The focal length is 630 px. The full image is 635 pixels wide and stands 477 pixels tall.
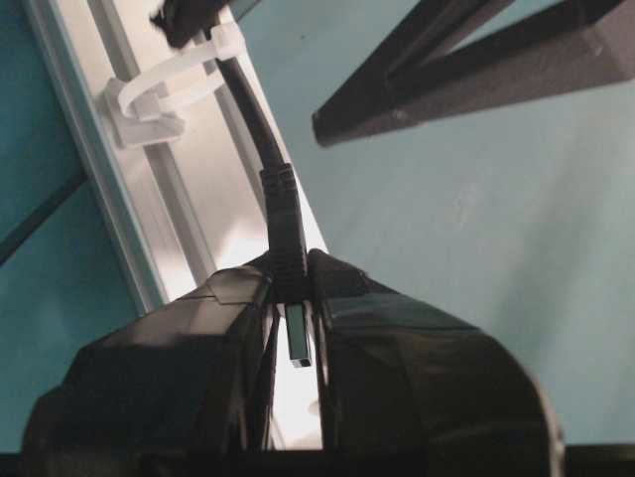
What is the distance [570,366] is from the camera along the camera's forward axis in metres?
0.28

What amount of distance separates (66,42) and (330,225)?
11.1 centimetres

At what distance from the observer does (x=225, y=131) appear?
20.1 centimetres

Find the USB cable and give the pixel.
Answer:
[255,121]

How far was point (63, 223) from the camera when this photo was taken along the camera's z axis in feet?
0.64

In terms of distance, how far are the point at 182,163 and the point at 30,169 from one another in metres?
0.05

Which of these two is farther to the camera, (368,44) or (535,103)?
(535,103)

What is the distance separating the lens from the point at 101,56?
186 mm

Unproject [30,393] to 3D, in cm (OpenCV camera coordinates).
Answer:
(-7.8, 4.5, 17.8)

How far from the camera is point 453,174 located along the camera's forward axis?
0.28 m

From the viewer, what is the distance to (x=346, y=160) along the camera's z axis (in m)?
0.25

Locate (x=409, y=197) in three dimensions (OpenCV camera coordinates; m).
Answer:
(0.043, -0.015, 0.263)

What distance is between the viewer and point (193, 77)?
0.632 feet

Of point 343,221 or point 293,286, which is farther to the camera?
point 343,221

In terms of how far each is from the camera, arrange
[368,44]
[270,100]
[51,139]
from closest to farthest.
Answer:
[51,139] < [270,100] < [368,44]

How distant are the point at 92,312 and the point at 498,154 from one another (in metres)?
0.20

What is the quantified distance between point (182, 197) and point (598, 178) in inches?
9.21

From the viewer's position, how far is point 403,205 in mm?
260
